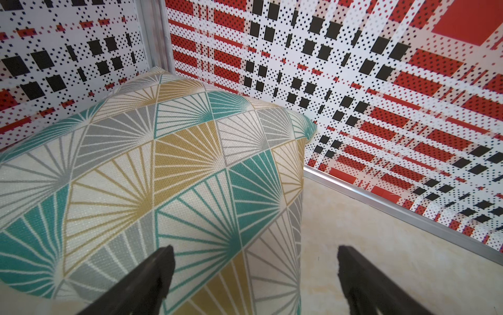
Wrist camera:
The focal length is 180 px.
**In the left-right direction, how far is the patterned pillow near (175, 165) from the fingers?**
7.8 cm to the left

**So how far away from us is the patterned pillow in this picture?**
17.5 cm

